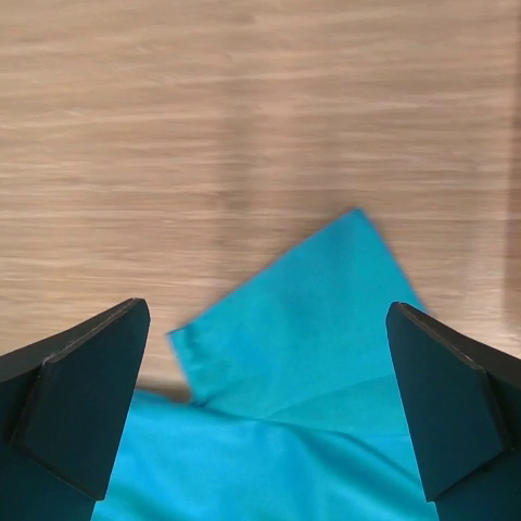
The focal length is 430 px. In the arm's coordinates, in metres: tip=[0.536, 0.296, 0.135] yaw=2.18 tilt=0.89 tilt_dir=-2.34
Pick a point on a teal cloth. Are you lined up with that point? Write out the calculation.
Teal cloth: at (290, 433)
Spot straight below the gripper: (308, 288)
Error right in the picture ≈ -0.009 m
Error up in the picture ≈ -0.089 m
Picture right, in the arm's axes = (cos(yaw), sin(yaw)) = (cos(2.18), sin(2.18)) = (-0.572, 0.820)
Picture up, in the arm's axes = (-sin(yaw), cos(yaw)) = (-0.820, -0.572)
Move = error right * picture right + error up * picture up = -0.009 * (-0.572, 0.820) + (-0.089) * (-0.820, -0.572) = (0.078, 0.044) m
Target = tip + move = (0.536, 0.296) + (0.078, 0.044) = (0.614, 0.340) m
Length of the move = sqrt(0.078^2 + 0.044^2) = 0.090 m
Lined up (within 0.02 m)? 0.090 >= 0.02, so no
